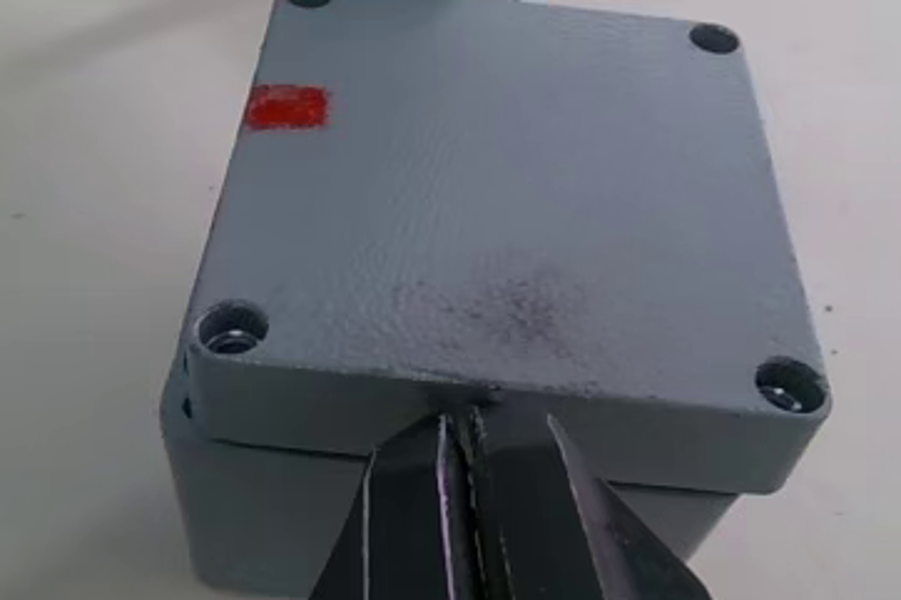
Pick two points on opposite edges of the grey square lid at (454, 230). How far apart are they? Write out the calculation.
Actual size ≈ 6.7 cm
Endpoints: (220, 207), (795, 264)
Apparent size = √((795 − 220)² + (264 − 207)²) = 578 px
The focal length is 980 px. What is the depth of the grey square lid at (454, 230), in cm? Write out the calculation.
Depth = focal length × actual size / apparent size = 980 × 6.7 / 578 = 11.4 cm
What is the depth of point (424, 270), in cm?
10.8
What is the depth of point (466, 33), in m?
0.135
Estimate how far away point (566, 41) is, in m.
0.135
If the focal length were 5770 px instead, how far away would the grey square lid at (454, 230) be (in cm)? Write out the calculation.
Depth = focal length × actual size / apparent size = 5770 × 6.7 / 578 = 66.9 cm
